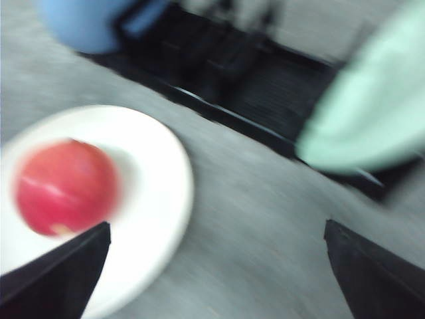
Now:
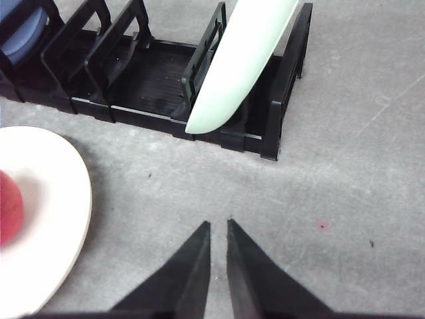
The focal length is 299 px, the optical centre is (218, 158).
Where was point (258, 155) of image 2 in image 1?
[366, 196]
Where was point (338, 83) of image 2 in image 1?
out of view
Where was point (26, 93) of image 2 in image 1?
[136, 72]
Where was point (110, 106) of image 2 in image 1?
[218, 107]
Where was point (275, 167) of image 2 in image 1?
[385, 215]
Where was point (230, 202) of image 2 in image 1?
hidden
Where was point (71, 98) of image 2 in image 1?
[178, 89]
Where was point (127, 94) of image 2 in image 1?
[233, 96]
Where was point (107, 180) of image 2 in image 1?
[199, 180]
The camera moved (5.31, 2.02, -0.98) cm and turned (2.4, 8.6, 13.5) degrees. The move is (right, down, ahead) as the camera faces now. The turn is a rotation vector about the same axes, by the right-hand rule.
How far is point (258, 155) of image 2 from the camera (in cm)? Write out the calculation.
Match in image 1: (366, 196)
Lens distortion: small
With the camera's turn undone = (366, 196) rotated by (-2.4, -8.6, -13.5) degrees = (320, 177)
Shift in x = 320 - 258 = 62 px
Pixels from centre = 320 - 218 = 102 px
Depth = (focal length · move right - pixels from centre · move ahead) / shift = (299 · 5.31 - 102 · (-0.98)) / 62 = (1587.69 - (-99.96)) / 62 = 1687.65 / 62 = 27.2 cm
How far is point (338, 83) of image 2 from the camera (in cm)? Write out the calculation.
Match in image 1: out of view, so can't triangulate
Estimated depth ≈ 31.2 cm
